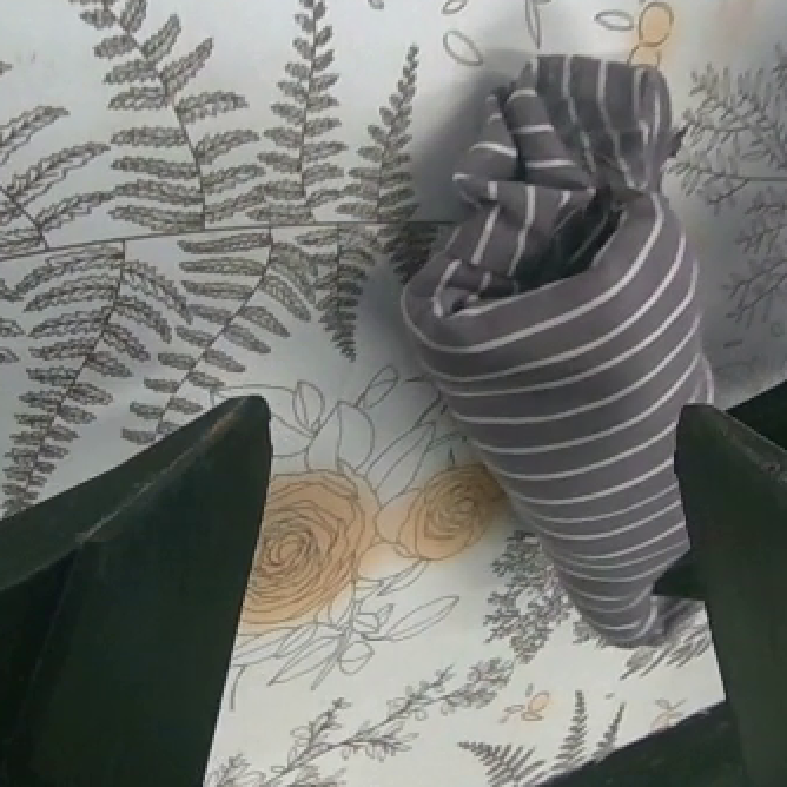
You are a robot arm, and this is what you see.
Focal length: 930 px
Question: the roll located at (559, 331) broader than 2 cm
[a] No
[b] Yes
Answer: b

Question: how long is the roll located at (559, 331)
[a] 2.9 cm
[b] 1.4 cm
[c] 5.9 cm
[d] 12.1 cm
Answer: d

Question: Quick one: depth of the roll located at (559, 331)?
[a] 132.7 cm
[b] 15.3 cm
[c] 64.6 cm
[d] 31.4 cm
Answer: b

